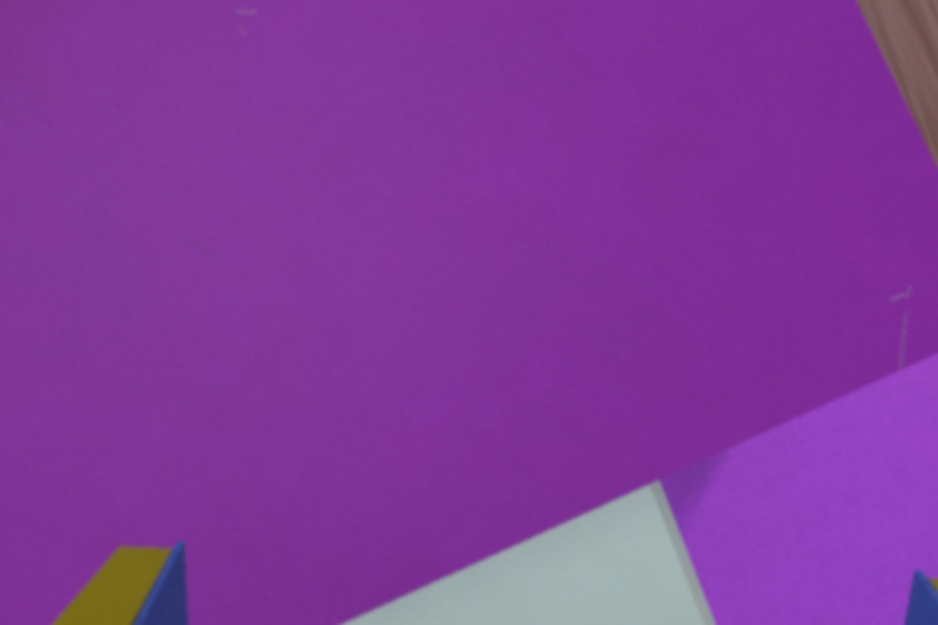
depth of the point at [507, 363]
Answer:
14 cm
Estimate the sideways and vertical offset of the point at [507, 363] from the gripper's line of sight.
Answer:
Left by 0 cm, up by 1 cm
